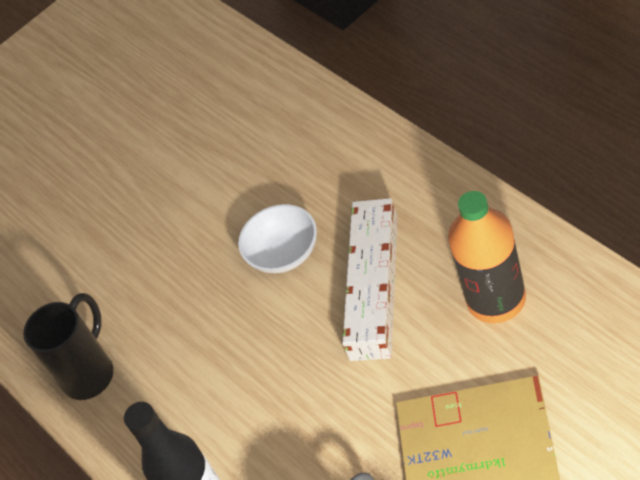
**Question:** Any idea how far the bottle near <486, 260> is from the mug near <77, 355>? Roughly is fine.
**Answer:** About 0.5 m.

**Question:** Q: distance between the spot at pixel <38, 65> and the box near <370, 280>? Roughly is fine.
**Answer:** About 0.7 m.

**Question:** What depth does the camera see the mug near <77, 355> at? Roughly is fine.
**Answer:** About 1.5 m.

